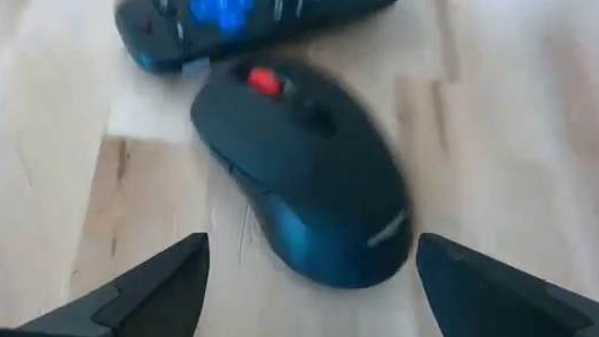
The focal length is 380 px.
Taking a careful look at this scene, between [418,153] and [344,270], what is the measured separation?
80mm

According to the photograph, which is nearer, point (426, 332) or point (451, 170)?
point (426, 332)

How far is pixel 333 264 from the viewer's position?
135 mm

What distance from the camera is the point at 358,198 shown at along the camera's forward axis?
13.8cm

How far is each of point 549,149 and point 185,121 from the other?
0.632 feet

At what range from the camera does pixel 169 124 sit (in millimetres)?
159

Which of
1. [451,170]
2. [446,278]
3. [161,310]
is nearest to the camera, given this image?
[161,310]

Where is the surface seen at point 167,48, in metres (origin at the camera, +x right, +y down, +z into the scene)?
(-0.055, -0.050, 0.154)

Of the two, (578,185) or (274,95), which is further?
(578,185)

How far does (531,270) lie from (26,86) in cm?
23.7

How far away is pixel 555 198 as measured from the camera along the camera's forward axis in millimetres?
199

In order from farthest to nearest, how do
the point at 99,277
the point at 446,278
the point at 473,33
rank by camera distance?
the point at 473,33
the point at 99,277
the point at 446,278

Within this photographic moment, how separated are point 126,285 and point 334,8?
0.526 feet

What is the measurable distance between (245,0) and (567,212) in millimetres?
191

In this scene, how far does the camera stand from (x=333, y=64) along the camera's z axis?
7.71 inches

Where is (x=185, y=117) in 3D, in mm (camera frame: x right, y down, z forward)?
(-50, -22, 162)

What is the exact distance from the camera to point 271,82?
150mm

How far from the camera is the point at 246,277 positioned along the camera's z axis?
143 millimetres

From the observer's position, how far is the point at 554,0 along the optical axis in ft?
0.88

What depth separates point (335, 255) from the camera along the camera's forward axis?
0.439 ft

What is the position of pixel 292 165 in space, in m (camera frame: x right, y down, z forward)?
(-0.003, -0.001, 0.138)

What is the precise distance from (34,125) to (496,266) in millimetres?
165

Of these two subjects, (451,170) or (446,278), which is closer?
(446,278)
